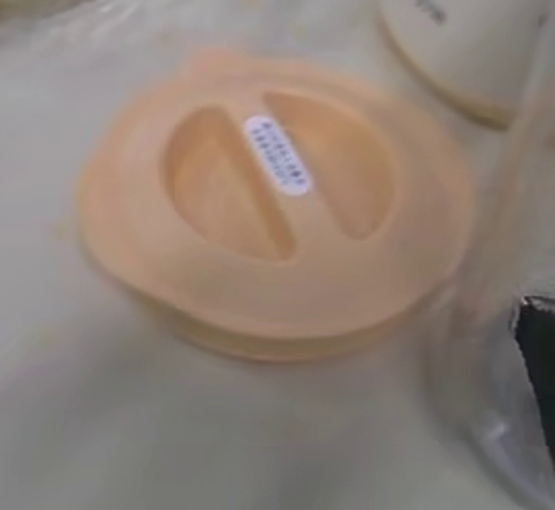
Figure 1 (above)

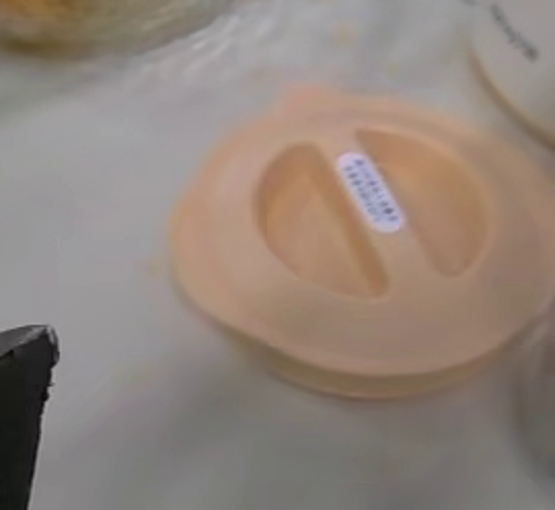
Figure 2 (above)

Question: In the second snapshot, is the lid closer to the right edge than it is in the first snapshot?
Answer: yes

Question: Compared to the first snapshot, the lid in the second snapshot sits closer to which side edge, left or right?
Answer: right

